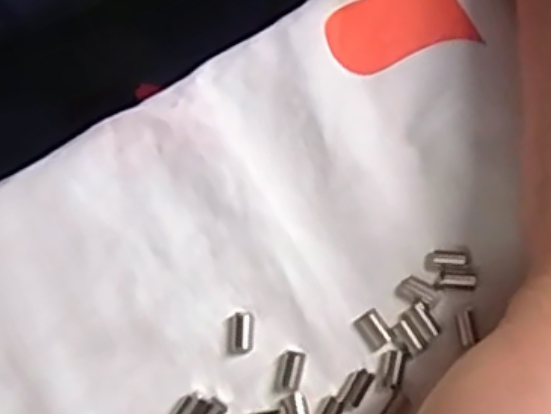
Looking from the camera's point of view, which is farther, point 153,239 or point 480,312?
point 153,239

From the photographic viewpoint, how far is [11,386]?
0.267m

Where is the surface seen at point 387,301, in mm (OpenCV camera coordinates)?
(33, 28, 252)

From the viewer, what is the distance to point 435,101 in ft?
0.857

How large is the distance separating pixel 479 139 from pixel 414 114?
0.071 ft

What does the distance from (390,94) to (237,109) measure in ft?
0.154

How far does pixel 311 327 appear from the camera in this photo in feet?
0.831

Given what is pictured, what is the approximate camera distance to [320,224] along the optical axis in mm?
260

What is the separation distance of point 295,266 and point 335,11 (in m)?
0.081

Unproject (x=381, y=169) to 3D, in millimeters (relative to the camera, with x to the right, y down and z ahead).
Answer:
(32, -11, 260)

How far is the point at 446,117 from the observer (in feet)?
0.852

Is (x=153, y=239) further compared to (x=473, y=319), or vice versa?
(x=153, y=239)

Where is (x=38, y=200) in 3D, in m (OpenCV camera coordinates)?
(-0.069, -0.002, 0.277)

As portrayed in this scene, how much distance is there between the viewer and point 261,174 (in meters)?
0.265

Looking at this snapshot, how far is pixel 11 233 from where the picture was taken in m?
0.276

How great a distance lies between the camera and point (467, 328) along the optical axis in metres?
0.242

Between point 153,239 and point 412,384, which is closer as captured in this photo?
point 412,384

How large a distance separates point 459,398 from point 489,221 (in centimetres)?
7.5

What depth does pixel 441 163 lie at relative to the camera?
258 millimetres

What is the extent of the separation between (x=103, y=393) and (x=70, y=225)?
0.051 m
